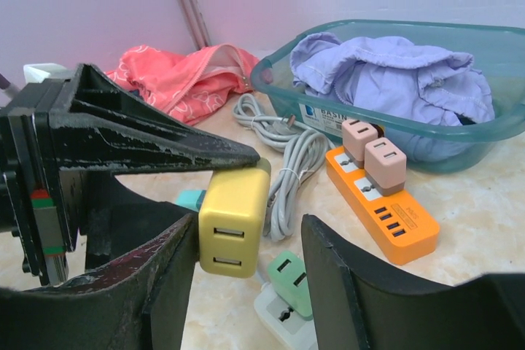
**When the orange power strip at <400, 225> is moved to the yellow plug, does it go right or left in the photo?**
left

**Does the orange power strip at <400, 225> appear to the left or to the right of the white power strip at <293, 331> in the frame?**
right

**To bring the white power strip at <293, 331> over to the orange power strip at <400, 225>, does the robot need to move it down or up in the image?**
up

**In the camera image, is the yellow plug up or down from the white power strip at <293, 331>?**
up

